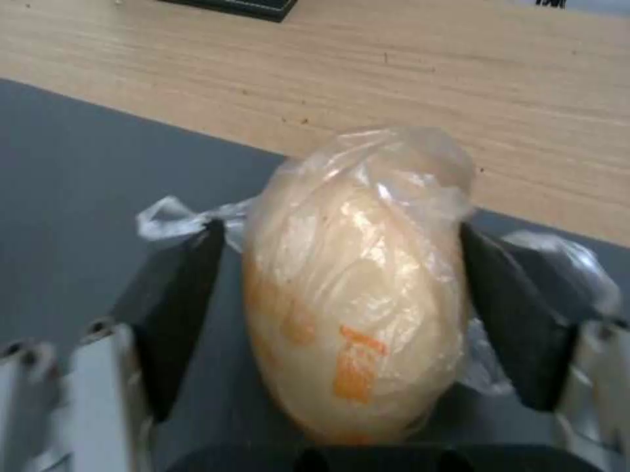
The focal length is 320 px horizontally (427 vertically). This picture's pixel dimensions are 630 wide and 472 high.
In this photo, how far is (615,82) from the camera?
0.226 metres

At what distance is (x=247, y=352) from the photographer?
12.0 centimetres

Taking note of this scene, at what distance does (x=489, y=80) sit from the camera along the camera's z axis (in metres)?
0.227

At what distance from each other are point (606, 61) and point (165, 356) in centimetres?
33.0

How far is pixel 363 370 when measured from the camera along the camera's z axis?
0.086 meters

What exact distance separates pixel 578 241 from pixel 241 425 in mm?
158

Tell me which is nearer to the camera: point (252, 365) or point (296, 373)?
point (296, 373)

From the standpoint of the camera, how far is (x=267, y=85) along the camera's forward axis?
0.221m

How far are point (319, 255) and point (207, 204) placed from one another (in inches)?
3.37

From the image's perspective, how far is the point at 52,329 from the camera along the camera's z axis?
12.4 cm

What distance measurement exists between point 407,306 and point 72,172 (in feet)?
0.595

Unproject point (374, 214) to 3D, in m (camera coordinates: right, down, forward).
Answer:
(0.018, -0.005, 0.098)

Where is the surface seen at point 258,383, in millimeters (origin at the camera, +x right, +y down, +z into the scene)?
(-20, 40, 114)

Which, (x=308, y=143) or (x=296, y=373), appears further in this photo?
(x=308, y=143)

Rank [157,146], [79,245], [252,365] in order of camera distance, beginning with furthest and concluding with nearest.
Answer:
[157,146], [79,245], [252,365]

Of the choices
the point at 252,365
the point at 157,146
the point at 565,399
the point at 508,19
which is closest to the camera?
the point at 565,399

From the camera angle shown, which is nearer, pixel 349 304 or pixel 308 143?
pixel 349 304

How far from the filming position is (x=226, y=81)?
223 millimetres

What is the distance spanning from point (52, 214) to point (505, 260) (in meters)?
0.195

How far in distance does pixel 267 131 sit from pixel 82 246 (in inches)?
4.09

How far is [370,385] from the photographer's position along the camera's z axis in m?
0.086

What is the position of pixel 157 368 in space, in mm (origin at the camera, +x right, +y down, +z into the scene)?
(-40, 26, 81)

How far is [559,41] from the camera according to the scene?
0.855ft
